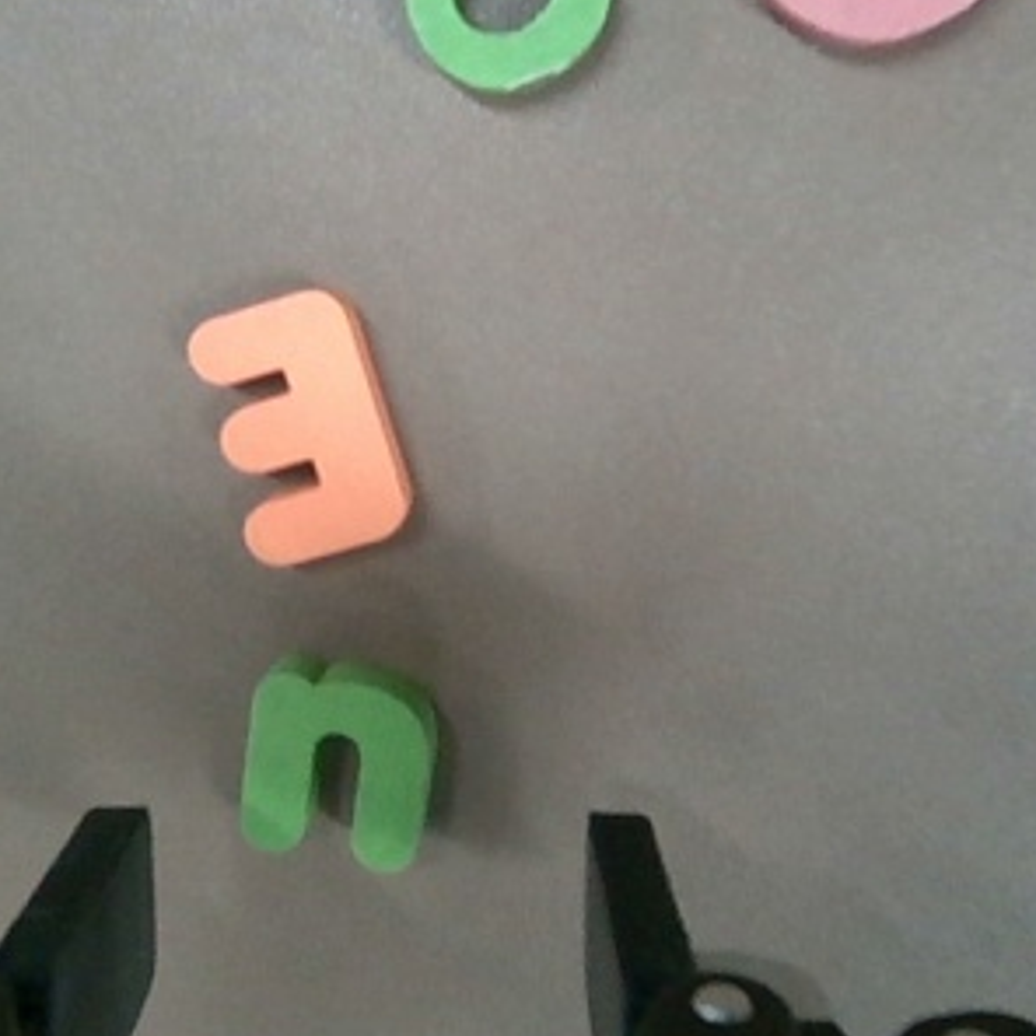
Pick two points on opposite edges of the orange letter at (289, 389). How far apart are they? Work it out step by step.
Physical span ≈ 3.2 cm
Opposite edges: (262, 302), (340, 550)
Span in pixels = sqrt((340 - 262)^2 + (550 - 302)^2) = 260 px
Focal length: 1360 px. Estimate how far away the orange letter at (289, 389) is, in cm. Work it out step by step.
Distance = focal length * physical span / span in pixels = 1360 * 3.2 / 260 = 16.7 cm
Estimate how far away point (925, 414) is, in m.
0.165
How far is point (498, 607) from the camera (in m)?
0.174
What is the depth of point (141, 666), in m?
0.180
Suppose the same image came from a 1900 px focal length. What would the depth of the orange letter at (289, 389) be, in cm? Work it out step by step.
Distance = focal length * physical span / span in pixels = 1900 * 3.2 / 260 = 23.4 cm
